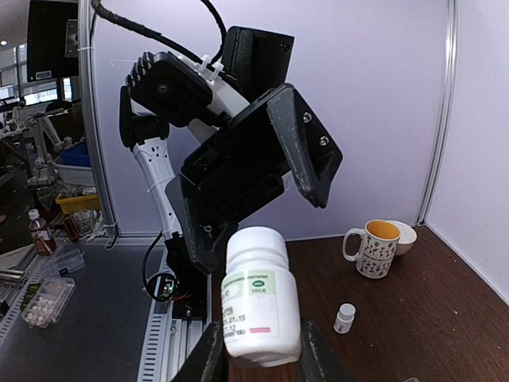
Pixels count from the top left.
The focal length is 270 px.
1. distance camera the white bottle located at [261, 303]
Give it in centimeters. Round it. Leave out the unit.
8
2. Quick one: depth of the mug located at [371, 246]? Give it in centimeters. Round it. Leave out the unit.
55
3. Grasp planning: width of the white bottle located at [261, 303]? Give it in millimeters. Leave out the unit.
27
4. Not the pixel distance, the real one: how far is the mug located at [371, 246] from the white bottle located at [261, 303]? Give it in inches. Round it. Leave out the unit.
21
